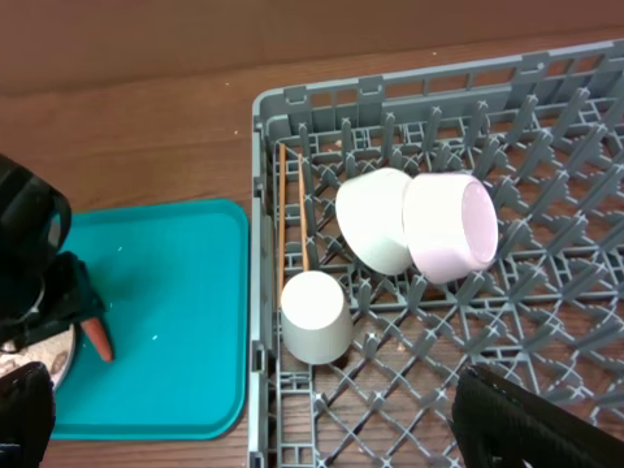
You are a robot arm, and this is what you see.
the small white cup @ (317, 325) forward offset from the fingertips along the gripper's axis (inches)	9
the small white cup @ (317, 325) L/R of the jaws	right
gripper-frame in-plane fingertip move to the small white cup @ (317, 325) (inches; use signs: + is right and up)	[2, -6]
